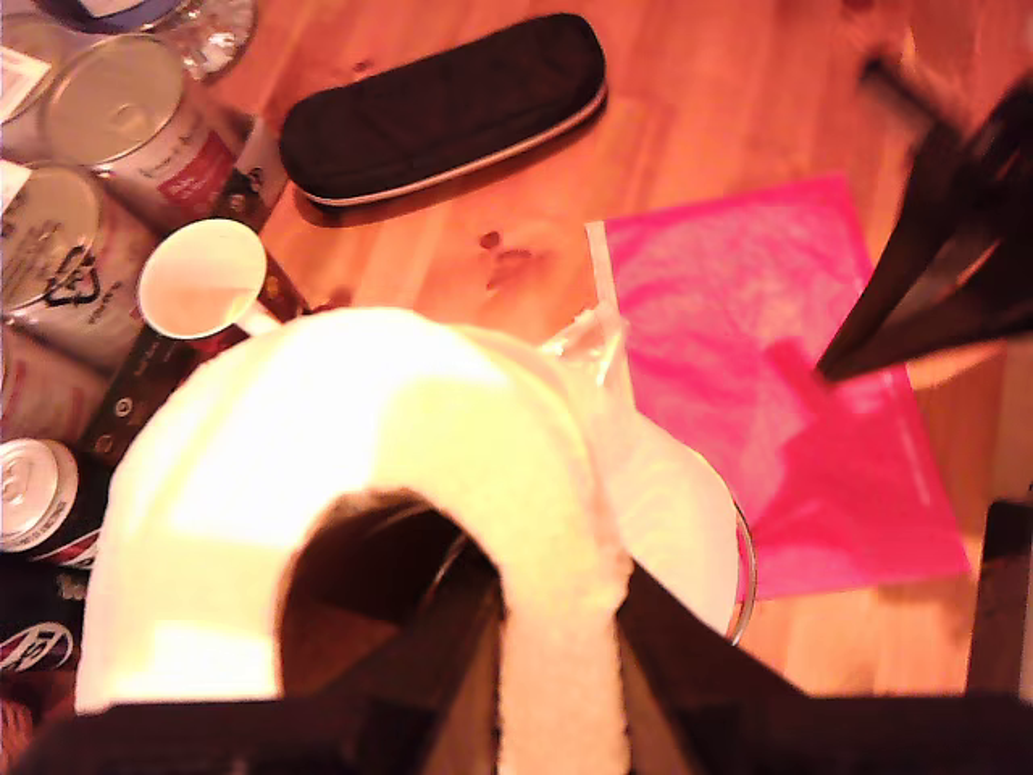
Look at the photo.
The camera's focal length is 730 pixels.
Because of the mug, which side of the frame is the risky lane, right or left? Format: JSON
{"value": "left"}

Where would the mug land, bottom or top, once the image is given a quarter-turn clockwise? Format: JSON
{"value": "top"}

